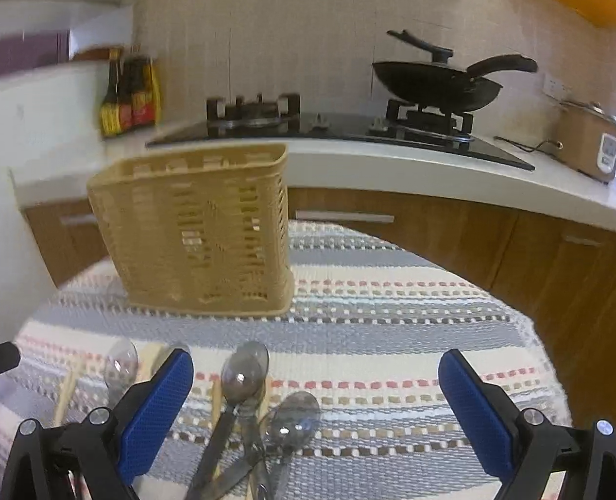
Find the depth of point (365, 257). -> About 0.354 meters.
Find the depth of point (421, 442). -> About 0.167 meters.
Find the depth of the metal spoons at (243, 423). -> About 0.186 meters.
Find the depth of point (492, 241). -> About 0.446 meters.
Find the depth of point (395, 296). -> About 0.297 meters.
